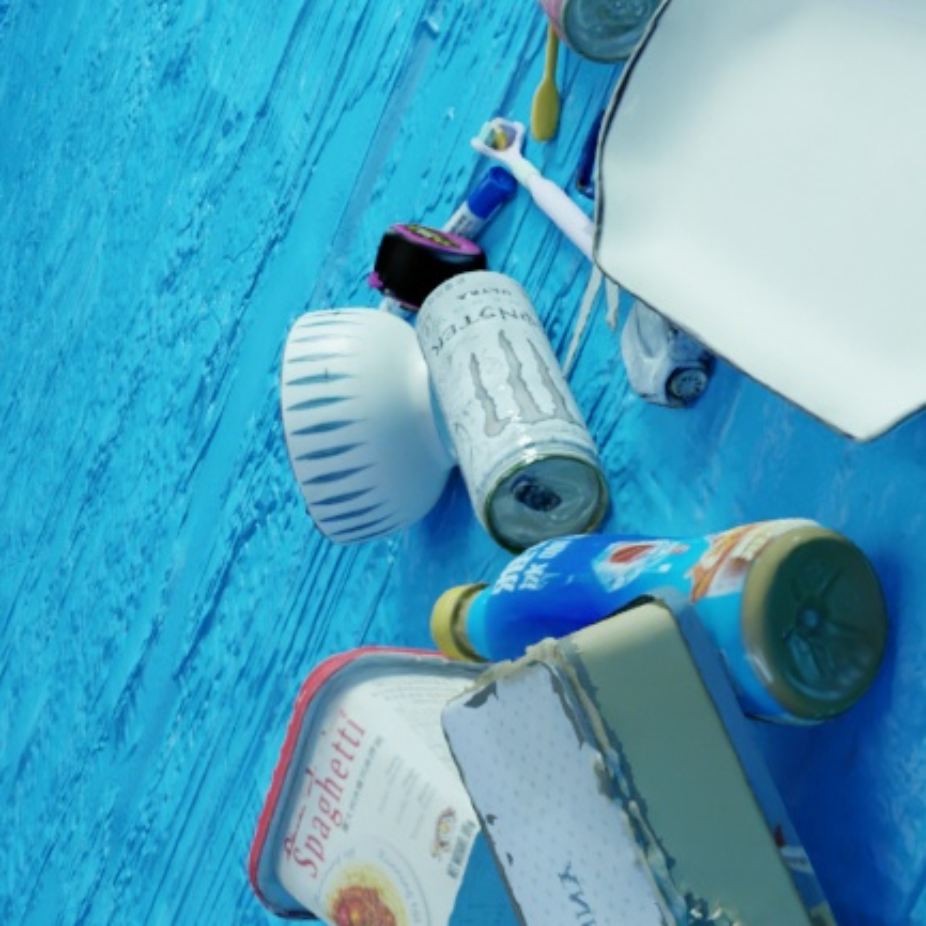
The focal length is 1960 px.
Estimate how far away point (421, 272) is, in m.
0.987
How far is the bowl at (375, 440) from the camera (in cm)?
96.4
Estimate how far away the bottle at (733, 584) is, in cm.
70.7
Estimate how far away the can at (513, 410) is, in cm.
87.8
